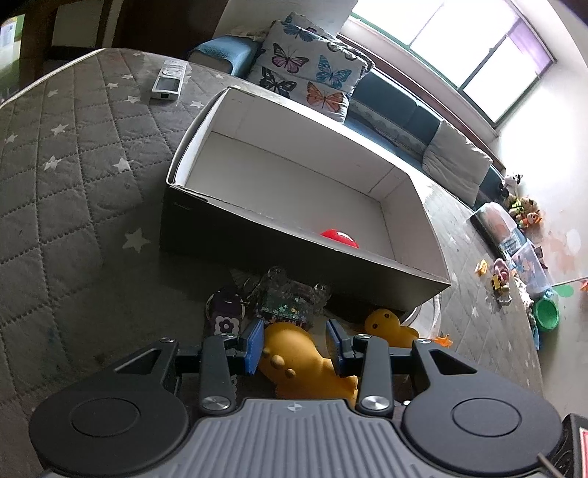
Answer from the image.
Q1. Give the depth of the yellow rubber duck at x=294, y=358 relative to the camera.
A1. 14.4 centimeters or so.

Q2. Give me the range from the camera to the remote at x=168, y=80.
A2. Approximately 33.3 centimeters.

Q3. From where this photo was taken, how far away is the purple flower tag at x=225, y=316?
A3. 17.9 centimeters, roughly.

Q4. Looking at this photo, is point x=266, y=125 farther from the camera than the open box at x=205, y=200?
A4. yes

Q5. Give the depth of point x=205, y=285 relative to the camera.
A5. 21.0 centimeters from the camera.

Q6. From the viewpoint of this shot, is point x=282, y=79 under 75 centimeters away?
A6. no

